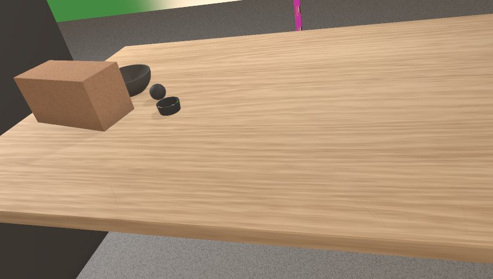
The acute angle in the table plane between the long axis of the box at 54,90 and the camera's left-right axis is 26°.
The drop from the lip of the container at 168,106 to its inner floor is 2 cm.
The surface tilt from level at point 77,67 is 0°.
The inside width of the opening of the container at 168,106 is 5 cm.
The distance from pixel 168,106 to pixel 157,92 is 9 cm.
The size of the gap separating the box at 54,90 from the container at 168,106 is 8 cm.
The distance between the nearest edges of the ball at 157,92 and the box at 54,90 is 5 cm.
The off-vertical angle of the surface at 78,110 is 0°.
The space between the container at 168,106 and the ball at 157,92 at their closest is 3 cm.
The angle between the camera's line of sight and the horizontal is 33°.
